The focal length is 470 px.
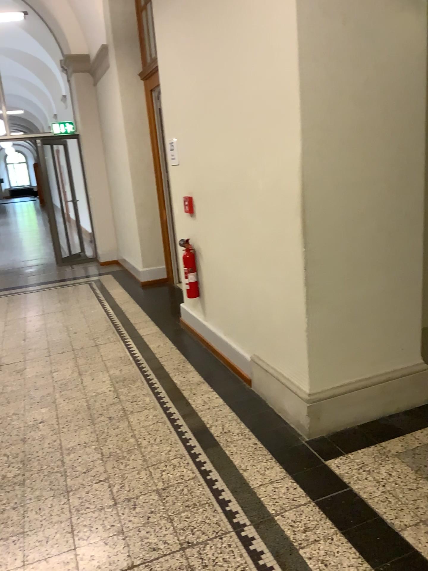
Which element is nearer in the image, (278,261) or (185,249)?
(278,261)

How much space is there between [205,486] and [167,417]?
727 mm

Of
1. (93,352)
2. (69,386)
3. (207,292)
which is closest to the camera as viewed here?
(69,386)

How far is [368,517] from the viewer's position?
198 cm

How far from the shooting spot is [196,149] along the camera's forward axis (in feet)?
11.7

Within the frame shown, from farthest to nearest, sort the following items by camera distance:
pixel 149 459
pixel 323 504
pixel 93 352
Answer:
1. pixel 93 352
2. pixel 149 459
3. pixel 323 504

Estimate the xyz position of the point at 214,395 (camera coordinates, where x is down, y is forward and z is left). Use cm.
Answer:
(74, 316, 1)

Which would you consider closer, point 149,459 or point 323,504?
point 323,504

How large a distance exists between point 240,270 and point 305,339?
82 centimetres

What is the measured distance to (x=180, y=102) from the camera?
12.3 feet

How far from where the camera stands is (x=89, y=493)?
229 centimetres

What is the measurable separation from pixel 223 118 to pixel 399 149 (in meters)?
1.11

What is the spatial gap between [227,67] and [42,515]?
2590mm

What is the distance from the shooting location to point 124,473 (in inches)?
95.2

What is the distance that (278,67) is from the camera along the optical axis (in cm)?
230

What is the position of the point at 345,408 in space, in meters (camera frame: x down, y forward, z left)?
(0.70, 2.65, -0.73)

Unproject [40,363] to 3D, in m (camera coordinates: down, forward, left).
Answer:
(0.67, 3.96, 1.46)

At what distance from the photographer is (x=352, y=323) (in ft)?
8.50

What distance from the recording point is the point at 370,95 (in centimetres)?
235

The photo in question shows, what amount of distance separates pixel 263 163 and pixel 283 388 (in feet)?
4.26

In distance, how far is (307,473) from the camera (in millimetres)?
2291

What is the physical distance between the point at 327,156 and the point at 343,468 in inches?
60.1

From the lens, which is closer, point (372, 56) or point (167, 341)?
point (372, 56)
